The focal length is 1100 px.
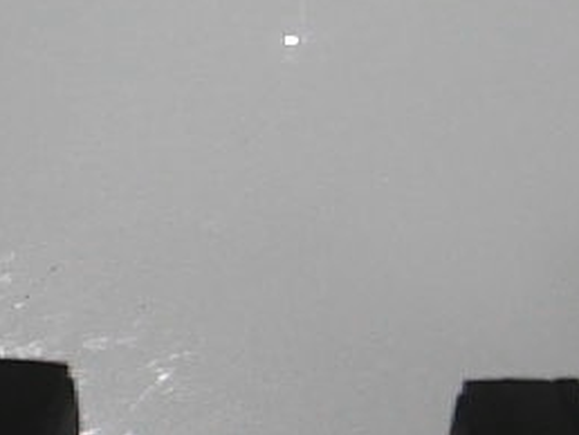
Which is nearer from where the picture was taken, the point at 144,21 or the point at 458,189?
the point at 458,189

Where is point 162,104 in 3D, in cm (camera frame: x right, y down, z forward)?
(-6.4, -5.7, 54.9)

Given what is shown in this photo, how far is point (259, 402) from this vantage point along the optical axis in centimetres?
42.5

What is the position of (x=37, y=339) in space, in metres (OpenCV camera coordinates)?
(-0.101, 0.049, 0.441)

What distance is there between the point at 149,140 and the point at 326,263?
0.374 feet

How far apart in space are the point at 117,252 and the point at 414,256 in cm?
12.9

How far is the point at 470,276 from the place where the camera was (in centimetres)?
47.6

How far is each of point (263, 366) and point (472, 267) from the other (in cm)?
10.7

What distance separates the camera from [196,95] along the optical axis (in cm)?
55.6

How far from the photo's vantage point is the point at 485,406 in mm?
107

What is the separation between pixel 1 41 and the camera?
579 mm

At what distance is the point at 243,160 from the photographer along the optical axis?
522 millimetres

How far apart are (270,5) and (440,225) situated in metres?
0.187

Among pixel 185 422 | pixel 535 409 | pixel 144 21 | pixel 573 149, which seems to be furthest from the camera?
pixel 144 21

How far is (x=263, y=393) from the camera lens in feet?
1.402

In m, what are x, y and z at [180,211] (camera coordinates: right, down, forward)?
(-0.049, -0.003, 0.496)

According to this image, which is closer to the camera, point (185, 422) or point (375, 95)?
point (185, 422)

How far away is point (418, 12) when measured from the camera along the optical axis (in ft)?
2.023

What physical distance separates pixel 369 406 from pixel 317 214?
0.106 m

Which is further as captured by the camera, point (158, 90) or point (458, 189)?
point (158, 90)

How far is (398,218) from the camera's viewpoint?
0.500m

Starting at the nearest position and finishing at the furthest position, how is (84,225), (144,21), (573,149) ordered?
(84,225), (573,149), (144,21)

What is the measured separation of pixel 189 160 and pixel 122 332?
0.107 metres
